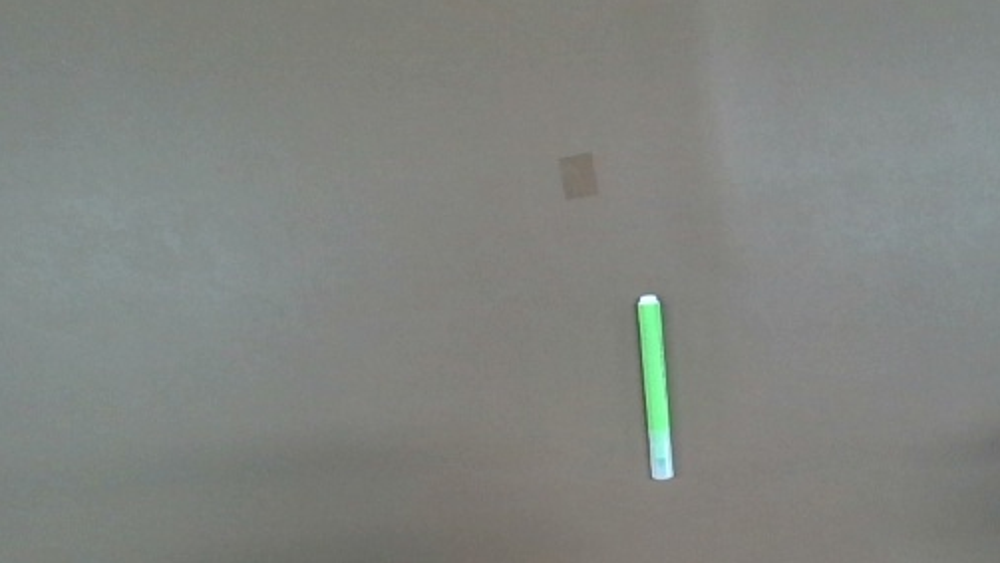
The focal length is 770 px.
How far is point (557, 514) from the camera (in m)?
0.571
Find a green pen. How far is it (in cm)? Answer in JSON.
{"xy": [649, 305], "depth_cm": 54.9}
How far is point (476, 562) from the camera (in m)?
0.575
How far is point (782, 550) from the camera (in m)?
0.573
